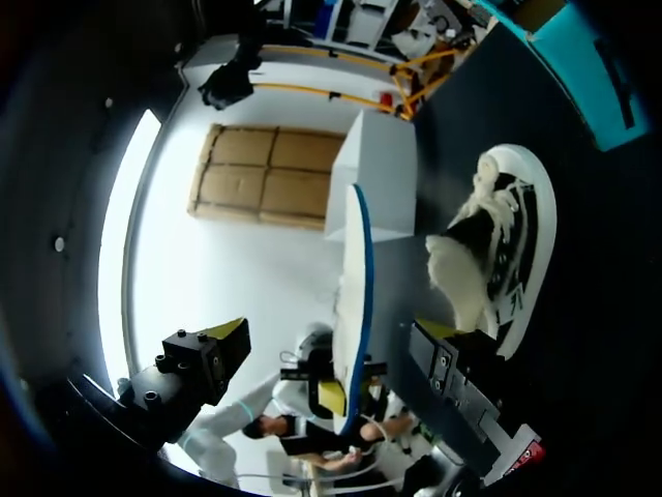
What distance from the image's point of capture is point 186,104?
1.58 m

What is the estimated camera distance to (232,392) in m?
1.43

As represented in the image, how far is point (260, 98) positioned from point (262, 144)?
648 millimetres

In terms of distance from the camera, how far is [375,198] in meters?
0.43

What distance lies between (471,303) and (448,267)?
0.06 metres

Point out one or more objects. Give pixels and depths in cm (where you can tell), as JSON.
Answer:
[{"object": "insole", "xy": [354, 291]}, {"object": "shoe", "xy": [499, 260], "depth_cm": 14.0}]

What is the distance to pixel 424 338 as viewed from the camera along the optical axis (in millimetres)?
91

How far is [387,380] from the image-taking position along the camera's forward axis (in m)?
0.44

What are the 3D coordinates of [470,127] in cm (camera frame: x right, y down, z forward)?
(23.2, -19.7, 27.3)

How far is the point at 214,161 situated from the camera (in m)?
1.48

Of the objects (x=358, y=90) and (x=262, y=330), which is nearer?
(x=262, y=330)

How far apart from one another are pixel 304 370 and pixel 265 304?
4.661 feet

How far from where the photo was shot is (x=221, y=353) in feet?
0.25

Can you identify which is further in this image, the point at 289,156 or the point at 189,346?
the point at 289,156

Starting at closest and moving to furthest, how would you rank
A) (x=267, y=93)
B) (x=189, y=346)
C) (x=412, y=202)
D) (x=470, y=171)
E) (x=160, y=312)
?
(x=189, y=346)
(x=470, y=171)
(x=412, y=202)
(x=160, y=312)
(x=267, y=93)

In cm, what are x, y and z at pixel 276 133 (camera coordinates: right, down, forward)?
(-43.9, -90.4, 156.2)

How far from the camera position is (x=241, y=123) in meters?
1.64

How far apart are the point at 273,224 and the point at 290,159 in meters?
0.50
